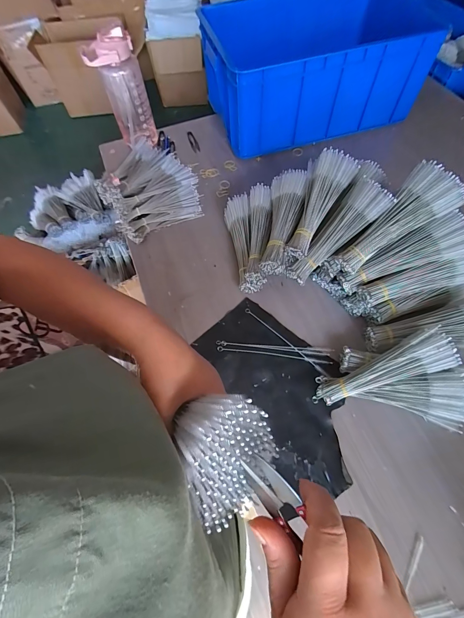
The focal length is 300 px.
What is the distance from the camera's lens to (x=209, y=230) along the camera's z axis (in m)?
0.81

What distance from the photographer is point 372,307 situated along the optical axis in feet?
2.04

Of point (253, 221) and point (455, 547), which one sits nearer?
point (455, 547)

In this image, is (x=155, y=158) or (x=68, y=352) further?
(x=155, y=158)

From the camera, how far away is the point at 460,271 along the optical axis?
59.3cm

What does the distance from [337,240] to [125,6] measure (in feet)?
8.29

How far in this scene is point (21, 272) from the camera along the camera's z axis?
0.926 ft

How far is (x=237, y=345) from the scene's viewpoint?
2.113ft

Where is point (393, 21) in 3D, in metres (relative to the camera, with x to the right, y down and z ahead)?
(0.628, -1.119, 1.164)

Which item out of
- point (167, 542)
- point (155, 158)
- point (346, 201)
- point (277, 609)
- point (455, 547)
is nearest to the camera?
point (167, 542)

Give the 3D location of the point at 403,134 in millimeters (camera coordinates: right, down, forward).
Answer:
(580, -591, 1011)

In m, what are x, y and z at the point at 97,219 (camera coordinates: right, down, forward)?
(-0.521, -0.346, 1.154)

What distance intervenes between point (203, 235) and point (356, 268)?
399 millimetres

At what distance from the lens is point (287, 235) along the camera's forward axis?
63.6 cm

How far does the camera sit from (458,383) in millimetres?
510

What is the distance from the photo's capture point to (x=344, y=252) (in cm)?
60.0

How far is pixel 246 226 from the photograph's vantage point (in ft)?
2.34

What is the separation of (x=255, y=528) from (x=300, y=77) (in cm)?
96.8

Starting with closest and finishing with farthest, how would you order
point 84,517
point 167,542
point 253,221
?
point 84,517 → point 167,542 → point 253,221

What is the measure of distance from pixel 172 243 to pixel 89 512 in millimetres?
727

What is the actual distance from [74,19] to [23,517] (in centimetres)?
282.5

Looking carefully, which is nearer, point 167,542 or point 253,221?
point 167,542

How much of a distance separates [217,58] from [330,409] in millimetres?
948
